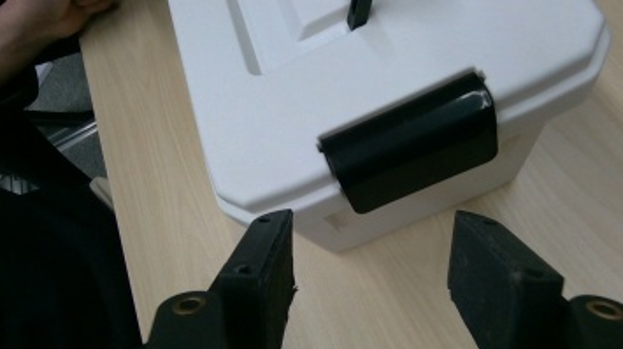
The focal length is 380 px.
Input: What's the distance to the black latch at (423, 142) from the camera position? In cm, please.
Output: 14.9 cm
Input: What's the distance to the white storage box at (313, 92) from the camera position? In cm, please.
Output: 16.6 cm
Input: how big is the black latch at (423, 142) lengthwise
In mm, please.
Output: 64 mm
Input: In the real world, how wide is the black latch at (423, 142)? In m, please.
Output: 0.036 m
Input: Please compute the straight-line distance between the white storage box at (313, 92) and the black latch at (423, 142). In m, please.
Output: 0.053 m
